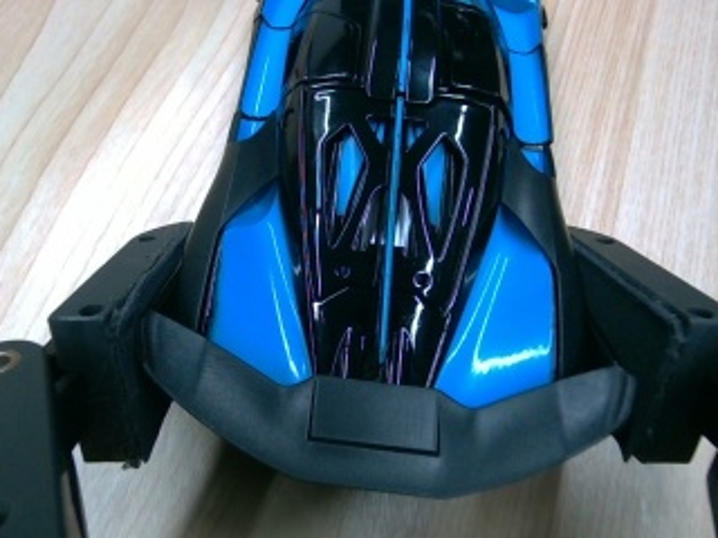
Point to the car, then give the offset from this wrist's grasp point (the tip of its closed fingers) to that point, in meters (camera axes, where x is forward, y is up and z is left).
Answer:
[387, 214], offset (-0.032, 0.011, 0.000)

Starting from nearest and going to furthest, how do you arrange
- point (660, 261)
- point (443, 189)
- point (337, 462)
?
point (337, 462) < point (443, 189) < point (660, 261)

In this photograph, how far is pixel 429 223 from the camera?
0.261 ft

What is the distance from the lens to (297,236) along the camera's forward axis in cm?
7.9

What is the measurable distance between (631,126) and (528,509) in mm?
99

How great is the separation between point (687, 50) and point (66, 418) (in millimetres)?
175

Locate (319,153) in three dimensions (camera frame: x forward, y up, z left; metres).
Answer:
(0.083, 0.020, 0.007)

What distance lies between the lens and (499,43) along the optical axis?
92mm

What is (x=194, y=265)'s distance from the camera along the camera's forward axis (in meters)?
0.08

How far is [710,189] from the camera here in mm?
123

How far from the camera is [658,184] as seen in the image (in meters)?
0.12

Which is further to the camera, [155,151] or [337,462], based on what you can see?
[155,151]

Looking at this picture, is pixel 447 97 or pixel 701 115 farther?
pixel 701 115

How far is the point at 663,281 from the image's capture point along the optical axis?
74mm

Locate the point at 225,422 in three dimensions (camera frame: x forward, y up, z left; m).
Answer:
(0.064, -0.020, 0.018)

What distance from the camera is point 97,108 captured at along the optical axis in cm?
12.4

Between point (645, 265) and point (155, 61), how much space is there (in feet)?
0.42

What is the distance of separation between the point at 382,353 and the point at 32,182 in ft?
0.32
